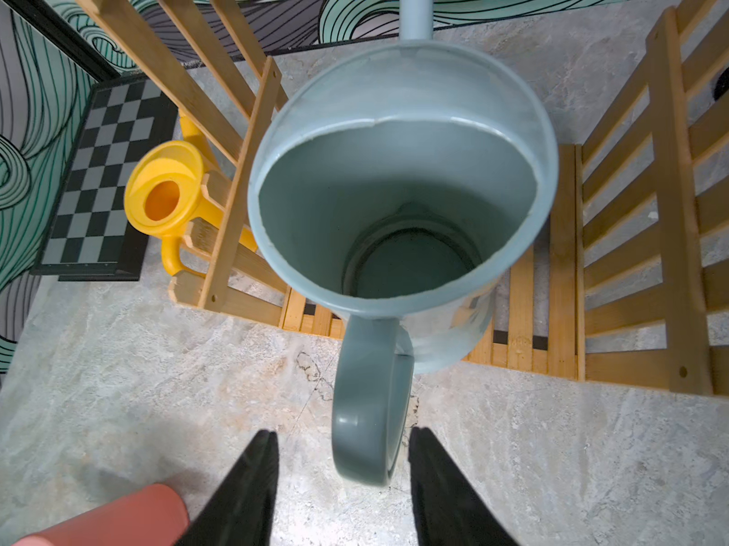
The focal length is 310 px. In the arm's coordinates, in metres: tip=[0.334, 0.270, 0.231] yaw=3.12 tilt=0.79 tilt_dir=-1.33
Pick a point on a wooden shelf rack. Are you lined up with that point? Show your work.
Wooden shelf rack: pixel (669, 237)
Going straight down, the gripper lands at: (348, 436)
Gap right in the image ≈ 0.162 m
Gap up in the image ≈ 0.088 m
Image right, in the arm's axes = (cos(yaw), sin(yaw)) = (cos(3.12), sin(3.12)) = (-1.000, 0.022)
Image up, in the arm's axes = (-sin(yaw), cos(yaw)) = (-0.022, -1.000)
Move = gap right · image right + gap up · image up = 0.162 · (-1.000, 0.022) + 0.088 · (-0.022, -1.000) = (-0.164, -0.084) m
Target = tip + move = (0.334, 0.270) + (-0.164, -0.084) = (0.170, 0.186) m
Distance to move = √((-0.164)² + (-0.084)²) = 0.184 m
Lined up (within 0.02 m)? 0.184 ≥ 0.02, so no
